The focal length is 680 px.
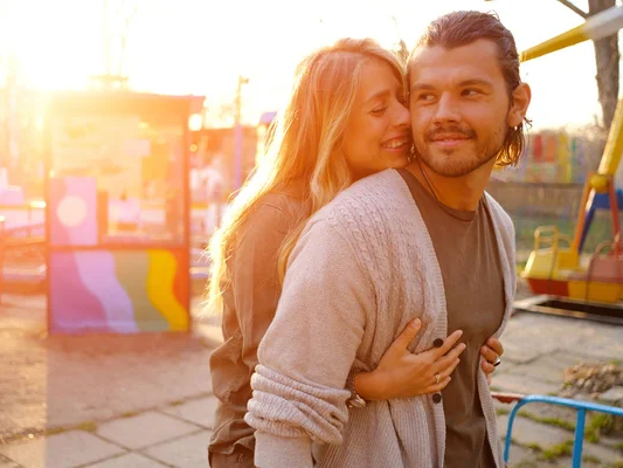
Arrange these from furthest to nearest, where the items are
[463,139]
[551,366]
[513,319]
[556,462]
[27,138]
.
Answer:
[27,138] → [513,319] → [551,366] → [556,462] → [463,139]

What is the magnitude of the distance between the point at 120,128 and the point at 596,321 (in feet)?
19.5

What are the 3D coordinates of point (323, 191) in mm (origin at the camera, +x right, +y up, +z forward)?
(31, 114, 1815)

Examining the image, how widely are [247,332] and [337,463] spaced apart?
399mm

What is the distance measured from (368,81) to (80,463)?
306cm

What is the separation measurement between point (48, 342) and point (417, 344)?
19.3 feet

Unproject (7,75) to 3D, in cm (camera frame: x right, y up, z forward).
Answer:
(-761, 397, 1686)

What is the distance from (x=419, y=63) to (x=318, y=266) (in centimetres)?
65

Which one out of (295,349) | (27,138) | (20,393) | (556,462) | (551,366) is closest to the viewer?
(295,349)

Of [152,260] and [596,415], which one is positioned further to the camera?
[152,260]

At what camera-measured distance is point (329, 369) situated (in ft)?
4.69

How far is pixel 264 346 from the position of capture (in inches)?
57.3

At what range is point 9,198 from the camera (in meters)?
14.2

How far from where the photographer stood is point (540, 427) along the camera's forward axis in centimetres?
468

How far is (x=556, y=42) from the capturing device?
738cm

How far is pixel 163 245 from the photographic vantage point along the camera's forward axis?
23.3 ft

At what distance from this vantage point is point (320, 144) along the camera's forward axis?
76.7 inches

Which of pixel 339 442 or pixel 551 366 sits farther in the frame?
pixel 551 366

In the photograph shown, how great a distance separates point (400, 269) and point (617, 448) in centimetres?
353

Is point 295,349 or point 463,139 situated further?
point 463,139

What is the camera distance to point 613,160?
8.40 meters

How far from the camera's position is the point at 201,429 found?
15.1 feet

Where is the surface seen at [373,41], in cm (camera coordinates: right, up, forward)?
(19, 59, 208)
